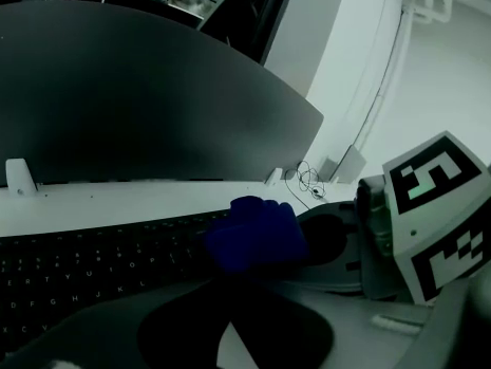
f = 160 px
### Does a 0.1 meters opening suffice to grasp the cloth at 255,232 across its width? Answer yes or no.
Yes

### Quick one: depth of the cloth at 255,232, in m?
0.121 meters

